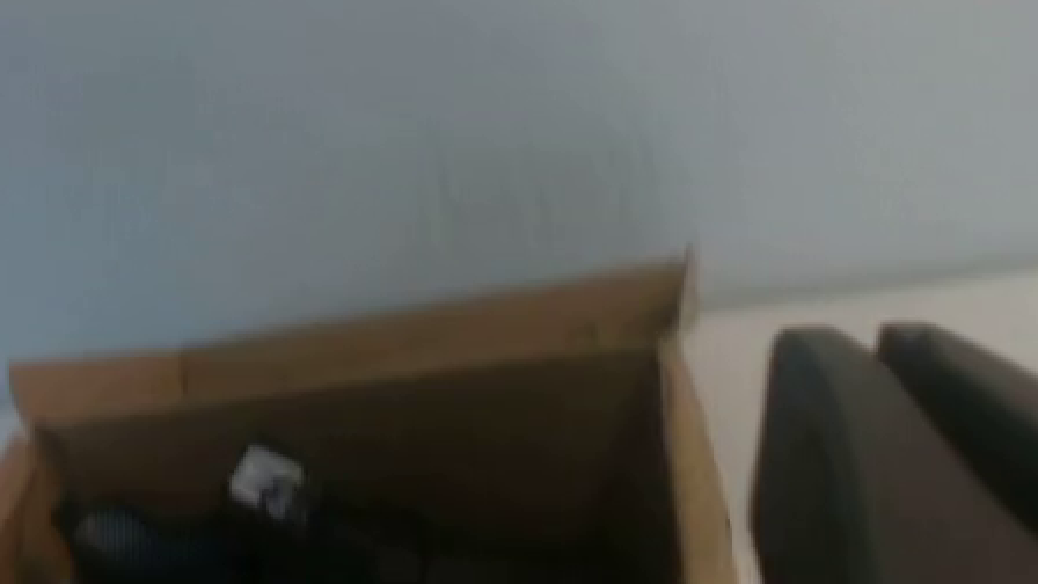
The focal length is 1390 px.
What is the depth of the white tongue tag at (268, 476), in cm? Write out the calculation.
Actual span ≈ 2.5 cm
Edges: (253, 508), (280, 454)
Apparent span = √((280 - 253)² + (508 - 454)²) = 60 px
Distance = focal length · actual span / apparent span = 1390 · 2.5 / 60 = 57.9 cm
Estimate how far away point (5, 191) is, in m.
0.757
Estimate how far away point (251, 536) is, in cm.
56.0
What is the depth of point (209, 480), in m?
0.624
